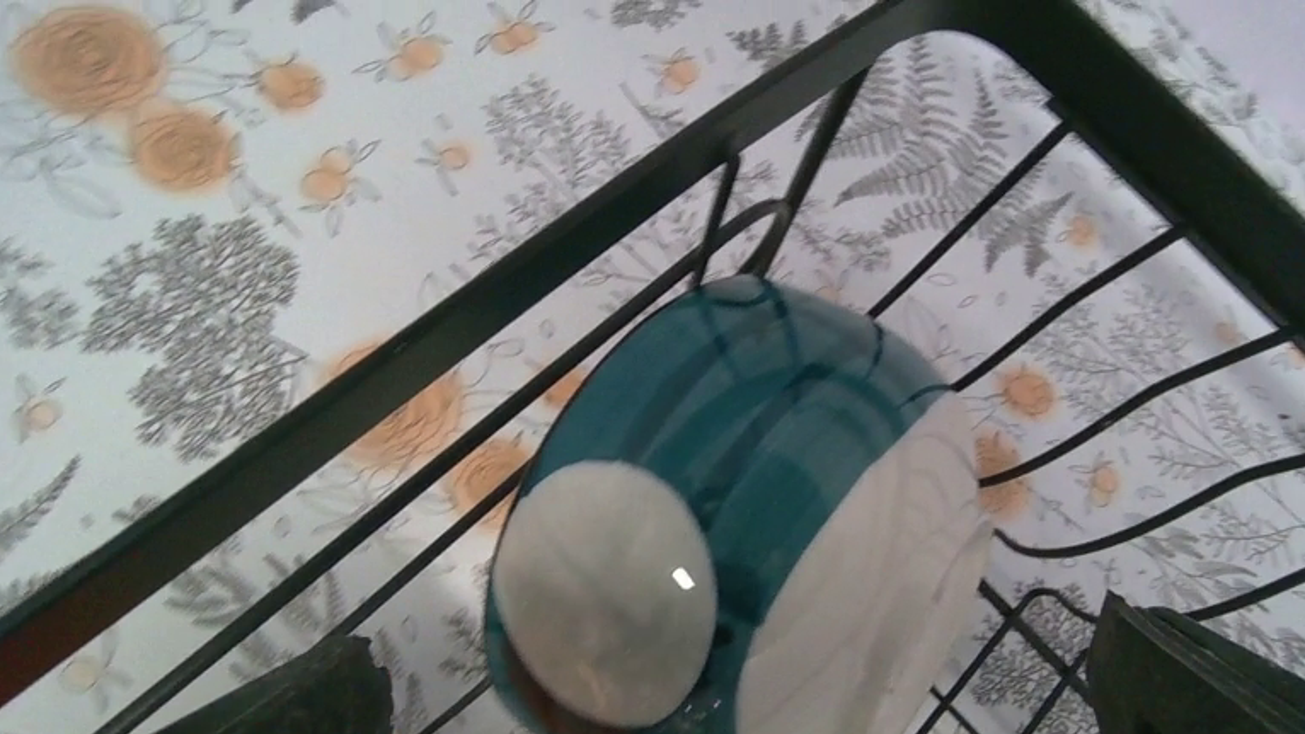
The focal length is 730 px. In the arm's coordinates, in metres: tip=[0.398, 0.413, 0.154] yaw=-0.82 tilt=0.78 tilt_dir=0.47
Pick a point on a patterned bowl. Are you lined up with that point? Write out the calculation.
Patterned bowl: at (741, 554)
Where the gripper would land if lowered vertically: (713, 671)
Error right in the image ≈ 0.004 m
Error up in the image ≈ 0.017 m
Image right, in the arm's axes = (cos(yaw), sin(yaw)) = (cos(-0.82), sin(-0.82)) = (0.682, -0.731)
Image up, in the arm's axes = (-sin(yaw), cos(yaw)) = (0.731, 0.682)
Move = error right × image right + error up × image up = 0.004 × (0.682, -0.731) + 0.017 × (0.731, 0.682) = (0.015, 0.009) m
Target = tip + move = (0.398, 0.413) + (0.015, 0.009) = (0.413, 0.422) m
Length of the move = √(0.015² + 0.009²) = 0.017 m
Lined up (within 0.02 m)? 0.017 < 0.02, so yes
